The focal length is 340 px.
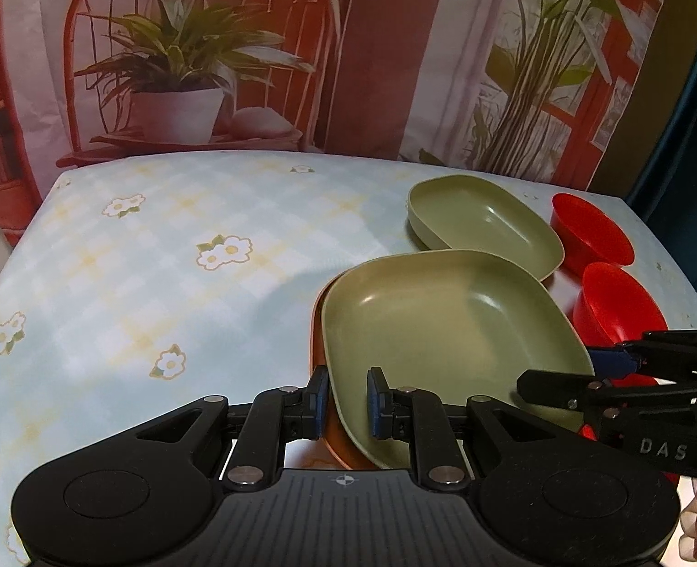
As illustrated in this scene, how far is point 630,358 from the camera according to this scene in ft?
0.453

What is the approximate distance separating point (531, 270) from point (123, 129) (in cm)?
56.7

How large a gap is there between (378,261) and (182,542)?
17.4 centimetres

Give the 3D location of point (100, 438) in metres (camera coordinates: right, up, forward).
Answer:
(-0.146, -0.090, 0.146)

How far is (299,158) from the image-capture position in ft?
1.256

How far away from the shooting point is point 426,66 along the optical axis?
0.388m

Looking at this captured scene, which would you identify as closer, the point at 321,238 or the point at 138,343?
the point at 138,343

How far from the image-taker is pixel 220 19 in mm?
309

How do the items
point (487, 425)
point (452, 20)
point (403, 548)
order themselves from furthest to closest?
1. point (452, 20)
2. point (487, 425)
3. point (403, 548)

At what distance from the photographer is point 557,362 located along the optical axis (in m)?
0.168

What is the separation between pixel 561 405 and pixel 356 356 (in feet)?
0.357

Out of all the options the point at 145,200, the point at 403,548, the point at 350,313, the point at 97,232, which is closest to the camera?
the point at 403,548

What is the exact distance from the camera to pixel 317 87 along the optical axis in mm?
406

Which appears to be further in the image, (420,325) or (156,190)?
(156,190)

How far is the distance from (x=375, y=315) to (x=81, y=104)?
530 millimetres

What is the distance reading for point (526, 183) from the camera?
1.501ft

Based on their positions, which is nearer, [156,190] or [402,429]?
[402,429]

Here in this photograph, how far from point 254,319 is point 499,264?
16.6cm

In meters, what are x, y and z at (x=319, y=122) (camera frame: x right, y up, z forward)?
(-0.041, 0.229, 0.451)

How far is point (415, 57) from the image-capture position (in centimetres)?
38.0

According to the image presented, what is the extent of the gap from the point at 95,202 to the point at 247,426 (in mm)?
341

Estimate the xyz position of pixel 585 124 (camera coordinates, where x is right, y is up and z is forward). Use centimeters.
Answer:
(40.8, 27.7, 43.6)

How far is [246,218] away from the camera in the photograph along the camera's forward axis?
0.959 ft
